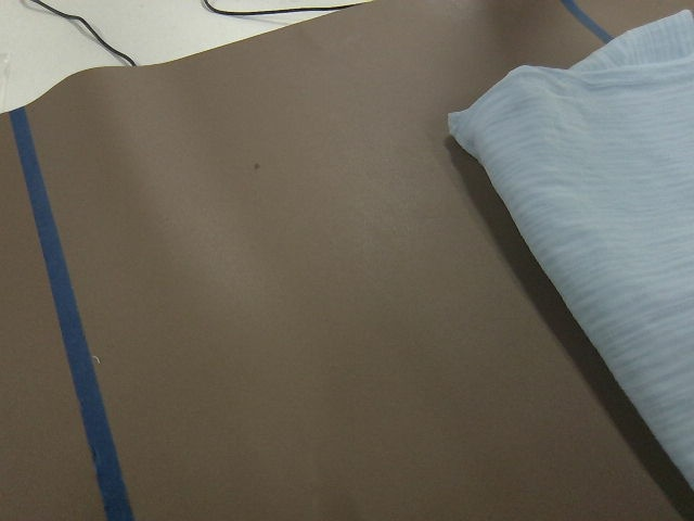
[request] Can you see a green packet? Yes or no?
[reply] no
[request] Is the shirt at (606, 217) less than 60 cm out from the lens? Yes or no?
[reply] yes
